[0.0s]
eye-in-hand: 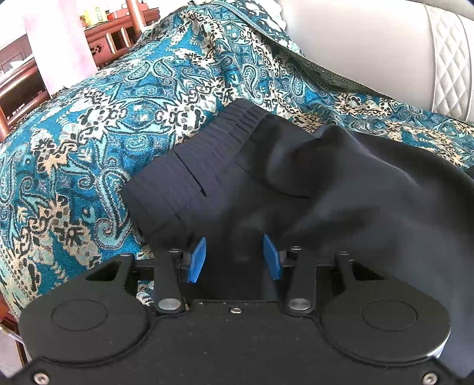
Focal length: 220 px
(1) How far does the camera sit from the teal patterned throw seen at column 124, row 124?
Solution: 189 mm.
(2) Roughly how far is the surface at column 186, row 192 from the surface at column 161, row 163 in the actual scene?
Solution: 32 mm.
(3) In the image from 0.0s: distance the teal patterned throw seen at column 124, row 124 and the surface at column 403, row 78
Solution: 412 mm.
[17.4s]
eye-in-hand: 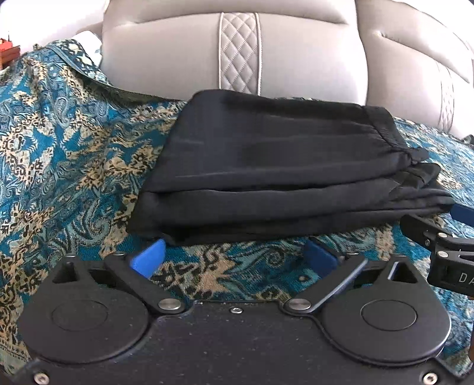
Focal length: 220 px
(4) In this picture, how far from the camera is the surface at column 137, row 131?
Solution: 326 mm.
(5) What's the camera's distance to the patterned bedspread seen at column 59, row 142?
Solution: 270 mm.
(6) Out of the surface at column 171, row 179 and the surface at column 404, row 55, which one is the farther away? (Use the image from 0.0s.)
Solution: The surface at column 404, row 55.
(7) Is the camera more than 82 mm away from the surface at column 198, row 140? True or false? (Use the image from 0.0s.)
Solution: True.
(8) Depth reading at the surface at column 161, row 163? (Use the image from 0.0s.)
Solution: 171 mm.
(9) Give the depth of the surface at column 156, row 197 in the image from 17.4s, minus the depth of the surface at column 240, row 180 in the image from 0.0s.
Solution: -44 mm.
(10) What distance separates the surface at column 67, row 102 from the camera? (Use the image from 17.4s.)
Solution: 301 mm.
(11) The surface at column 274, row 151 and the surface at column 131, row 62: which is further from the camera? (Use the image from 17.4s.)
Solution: The surface at column 131, row 62.
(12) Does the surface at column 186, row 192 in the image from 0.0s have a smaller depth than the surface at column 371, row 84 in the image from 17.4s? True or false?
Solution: True.
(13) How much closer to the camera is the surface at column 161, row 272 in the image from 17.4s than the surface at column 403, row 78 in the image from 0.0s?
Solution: 123 mm.
